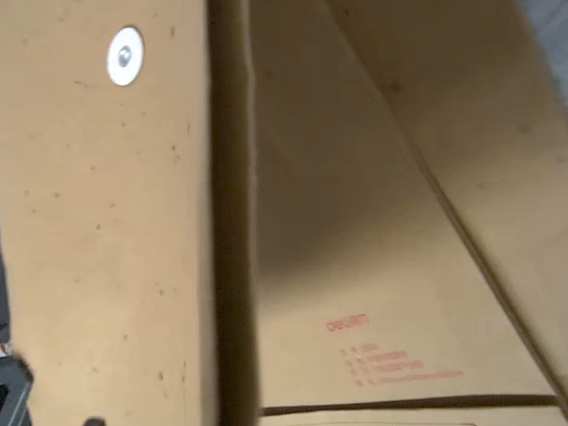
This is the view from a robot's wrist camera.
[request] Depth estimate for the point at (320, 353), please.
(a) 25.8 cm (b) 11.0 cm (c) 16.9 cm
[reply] a
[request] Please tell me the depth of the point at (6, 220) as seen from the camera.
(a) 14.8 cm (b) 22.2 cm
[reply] b
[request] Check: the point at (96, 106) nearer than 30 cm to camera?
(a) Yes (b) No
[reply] a
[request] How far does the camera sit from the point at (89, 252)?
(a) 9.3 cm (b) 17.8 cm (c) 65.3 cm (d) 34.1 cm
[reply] b
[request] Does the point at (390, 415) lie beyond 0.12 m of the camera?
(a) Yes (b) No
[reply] a
